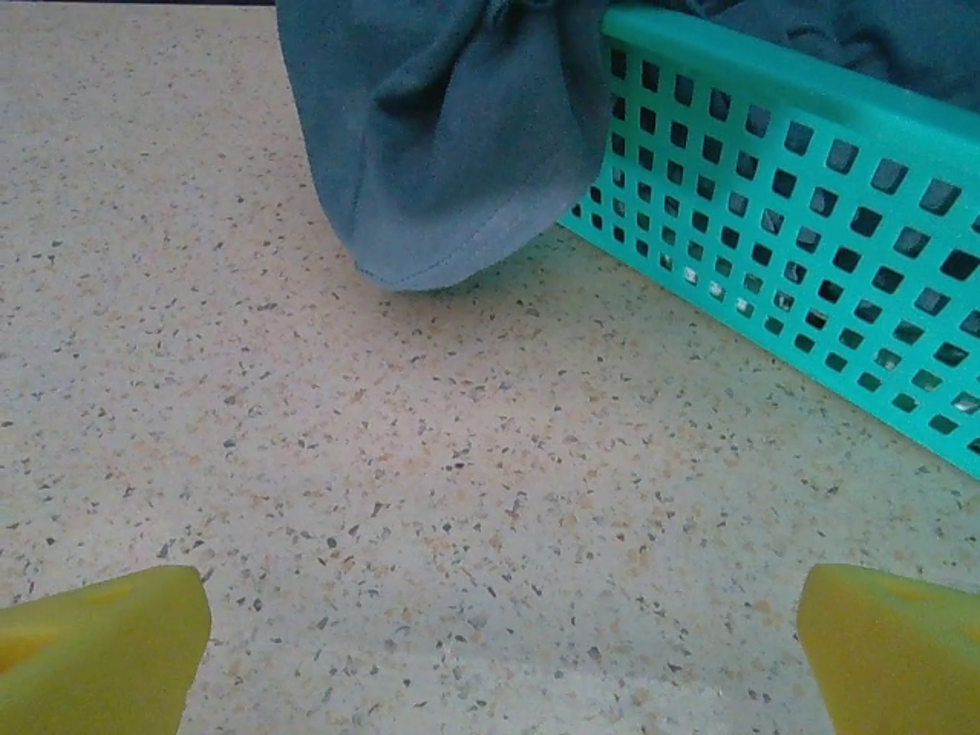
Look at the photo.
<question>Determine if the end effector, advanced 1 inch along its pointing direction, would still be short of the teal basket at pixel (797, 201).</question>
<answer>Yes</answer>
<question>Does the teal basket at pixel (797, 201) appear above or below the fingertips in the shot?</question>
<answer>In the shot, the teal basket at pixel (797, 201) is above the fingertips.</answer>
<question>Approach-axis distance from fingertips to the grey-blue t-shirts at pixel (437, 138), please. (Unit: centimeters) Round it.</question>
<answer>Along the gripper's pointing direction, the grey-blue t-shirts at pixel (437, 138) lies ahead of the fingertips by 9 centimeters.</answer>
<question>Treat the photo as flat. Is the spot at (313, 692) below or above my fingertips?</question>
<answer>The spot at (313, 692) appears below the fingertips in the photo.</answer>
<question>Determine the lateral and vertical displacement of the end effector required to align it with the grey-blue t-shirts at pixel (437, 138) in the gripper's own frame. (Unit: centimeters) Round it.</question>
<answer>The sideways and vertical offset from the gripper's axis to the grey-blue t-shirts at pixel (437, 138) is 2 centimeters left and 6 centimeters up.</answer>
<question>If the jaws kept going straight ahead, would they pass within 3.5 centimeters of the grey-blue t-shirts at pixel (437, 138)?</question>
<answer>No</answer>
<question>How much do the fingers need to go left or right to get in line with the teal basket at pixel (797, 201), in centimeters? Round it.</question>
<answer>Compared with the fingertips, the teal basket at pixel (797, 201) sits off to the side by 7 centimeters right.</answer>
